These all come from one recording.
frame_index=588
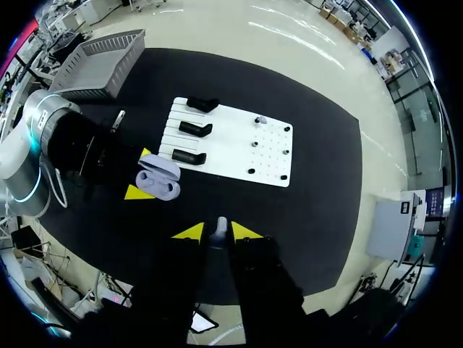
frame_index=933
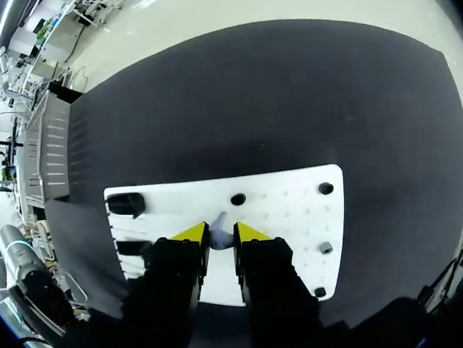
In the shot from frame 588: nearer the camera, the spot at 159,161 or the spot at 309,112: The spot at 159,161.
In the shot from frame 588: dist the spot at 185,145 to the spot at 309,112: 36.3 centimeters.
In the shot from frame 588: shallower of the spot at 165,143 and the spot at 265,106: The spot at 165,143.
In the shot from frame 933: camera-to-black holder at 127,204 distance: 16.9 centimeters.
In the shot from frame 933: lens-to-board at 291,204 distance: 15.2 centimeters.
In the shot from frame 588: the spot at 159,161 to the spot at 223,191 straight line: 18.8 centimeters.
